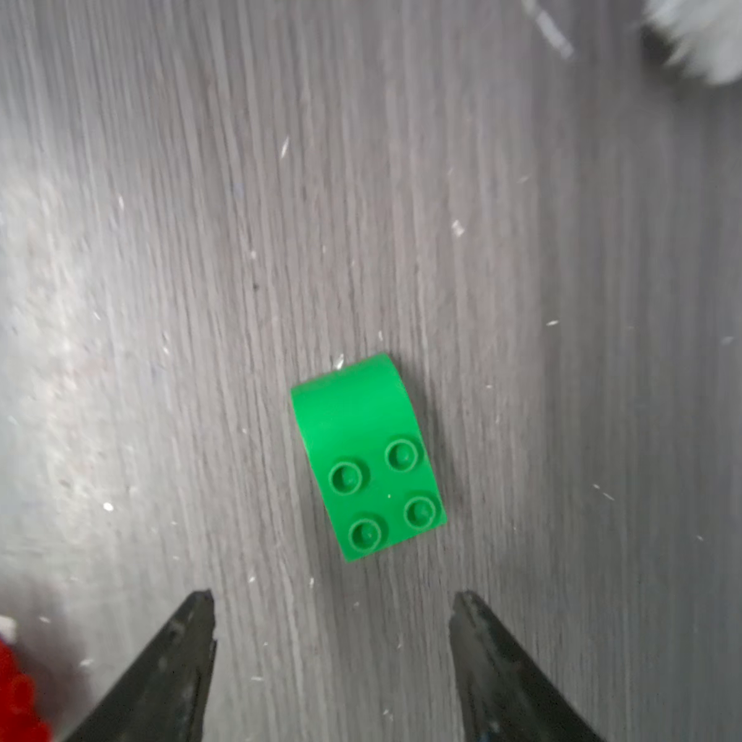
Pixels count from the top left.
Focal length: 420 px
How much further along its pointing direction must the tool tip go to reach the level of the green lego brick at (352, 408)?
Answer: Still 3.5 cm.
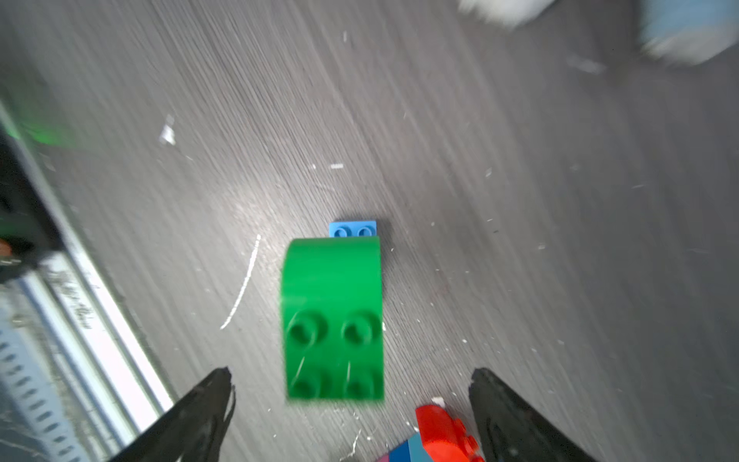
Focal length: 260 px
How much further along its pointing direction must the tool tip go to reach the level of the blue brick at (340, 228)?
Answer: Still 9.3 cm.
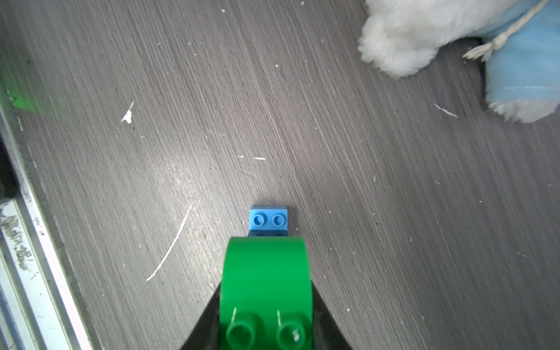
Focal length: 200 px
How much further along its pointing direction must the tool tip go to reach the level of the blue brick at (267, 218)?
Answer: Still 6.8 cm.
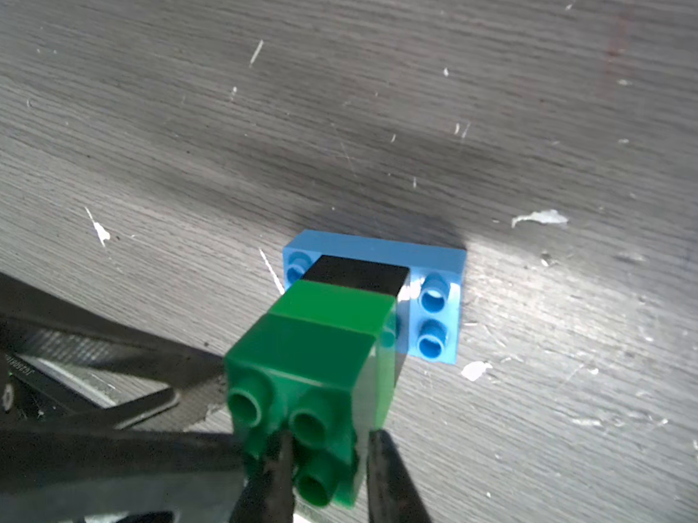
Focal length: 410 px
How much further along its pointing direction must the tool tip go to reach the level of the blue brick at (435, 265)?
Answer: Still 5.0 cm.
